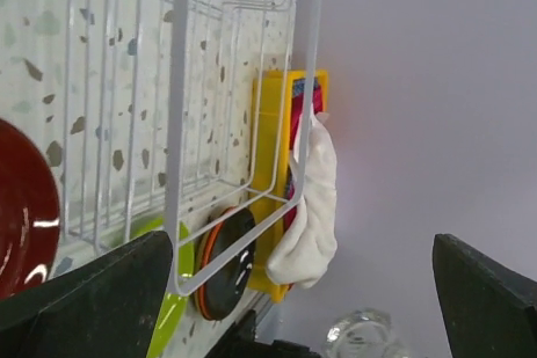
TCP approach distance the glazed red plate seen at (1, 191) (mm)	89
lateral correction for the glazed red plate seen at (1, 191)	left
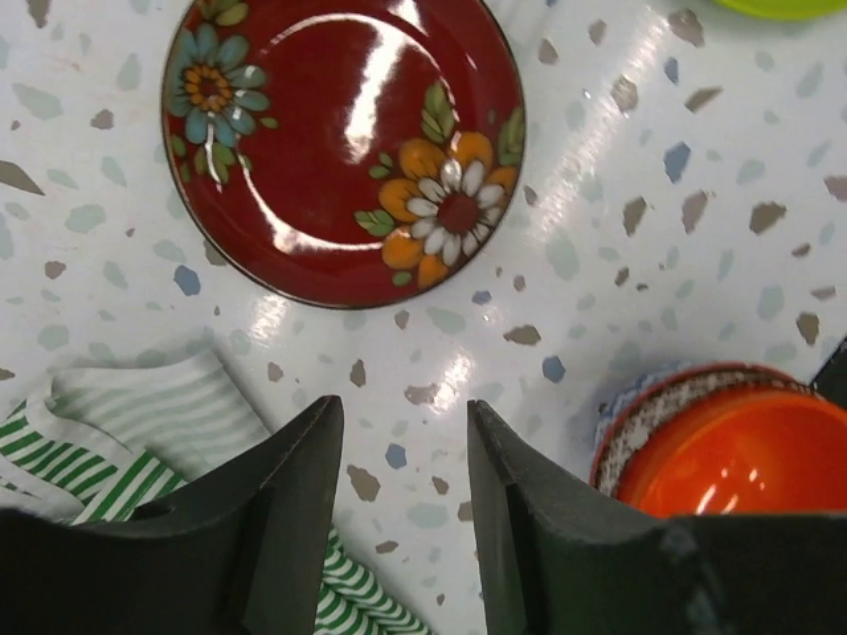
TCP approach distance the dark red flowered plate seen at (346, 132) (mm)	143
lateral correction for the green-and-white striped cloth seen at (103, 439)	left
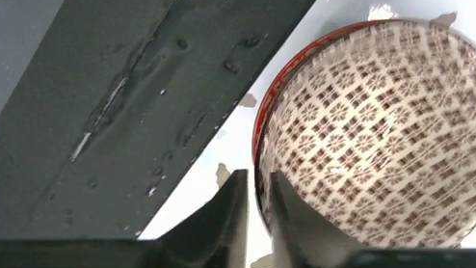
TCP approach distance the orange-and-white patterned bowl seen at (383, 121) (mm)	36
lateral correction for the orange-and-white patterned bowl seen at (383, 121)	right
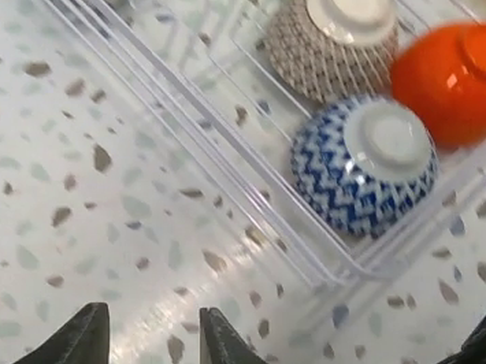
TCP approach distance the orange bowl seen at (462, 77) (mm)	282
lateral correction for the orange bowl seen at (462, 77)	right
